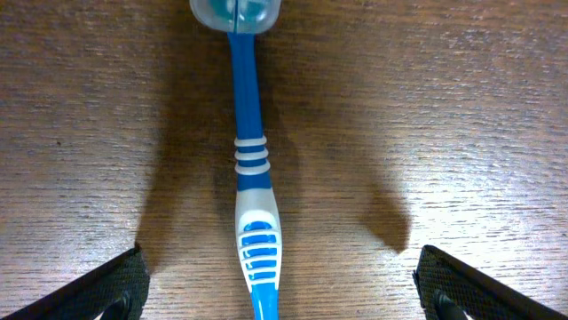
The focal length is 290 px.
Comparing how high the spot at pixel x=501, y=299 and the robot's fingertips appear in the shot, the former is lower.
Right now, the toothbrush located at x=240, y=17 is 3 in from the gripper tips.
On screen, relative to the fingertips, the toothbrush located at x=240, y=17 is higher.
